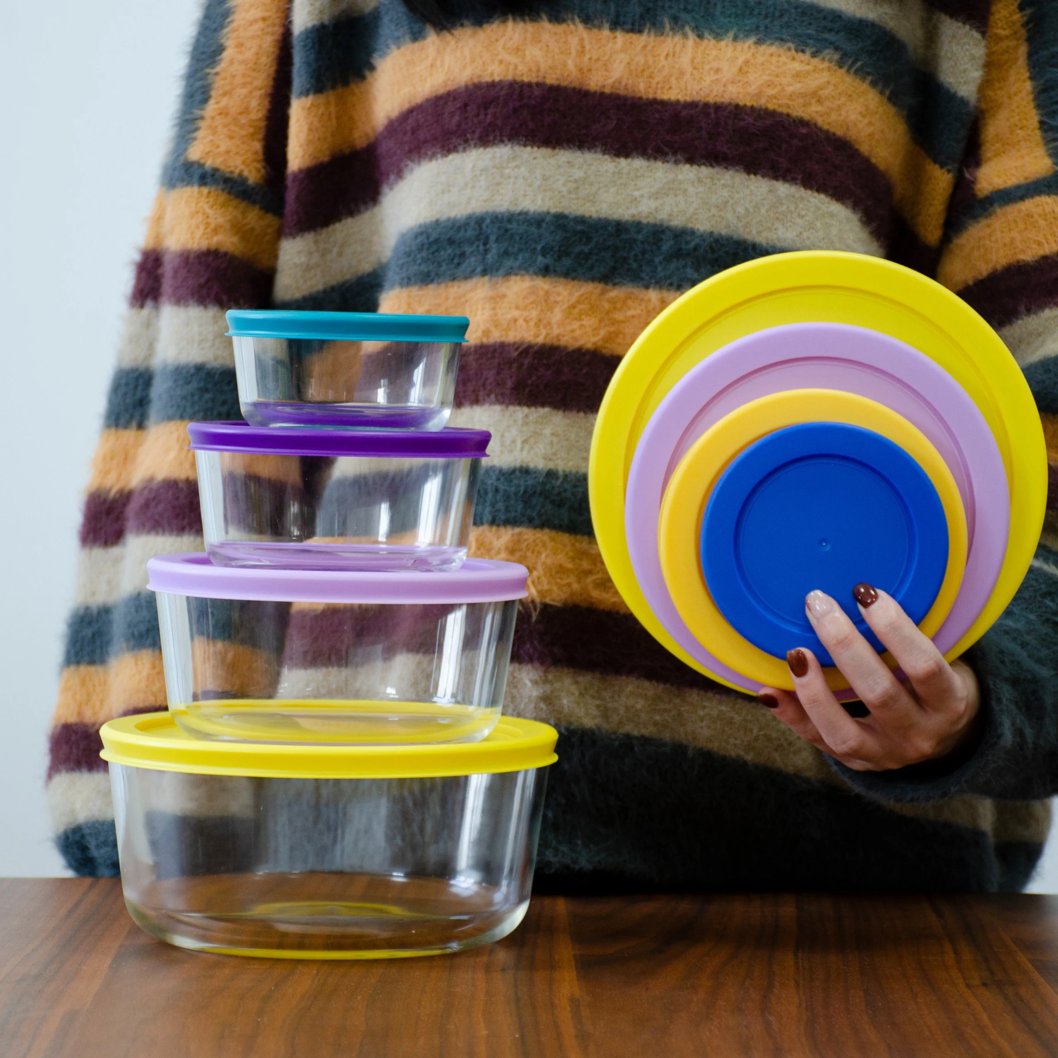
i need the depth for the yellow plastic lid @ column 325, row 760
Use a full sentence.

Relative to the camera, the yellow plastic lid @ column 325, row 760 sits at a depth of 82 centimeters.

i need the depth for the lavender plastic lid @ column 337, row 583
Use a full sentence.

Relative to the camera, the lavender plastic lid @ column 337, row 583 sits at a depth of 81 centimeters.

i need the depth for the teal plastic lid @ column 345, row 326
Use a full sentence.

Relative to the camera, the teal plastic lid @ column 345, row 326 sits at a depth of 84 centimeters.

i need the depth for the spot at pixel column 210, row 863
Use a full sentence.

Relative to the camera, the spot at pixel column 210, row 863 sits at a depth of 84 centimeters.

